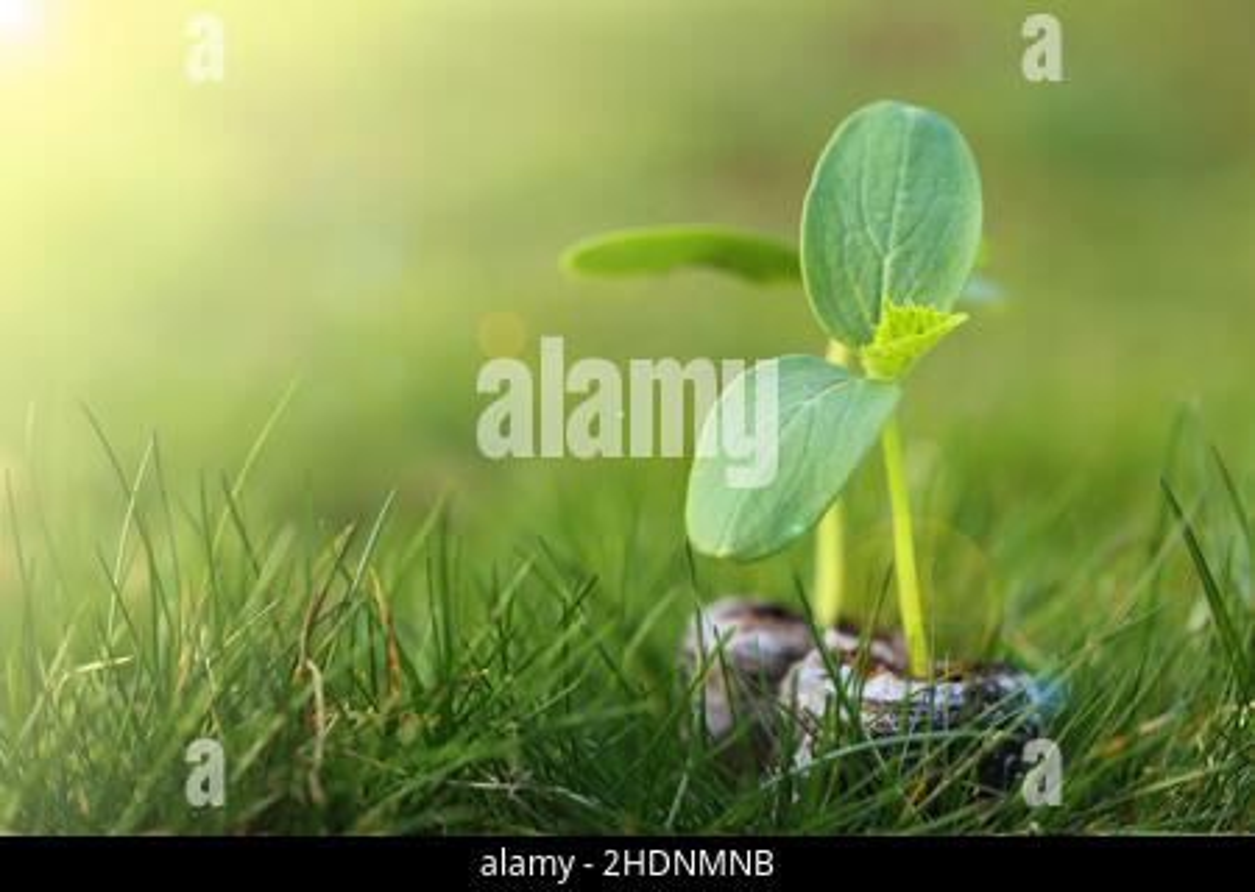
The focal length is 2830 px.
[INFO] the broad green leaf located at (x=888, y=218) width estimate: 2.5 centimetres
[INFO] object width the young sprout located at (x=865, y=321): 5.2 centimetres
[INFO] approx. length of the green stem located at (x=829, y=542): 4.5 centimetres
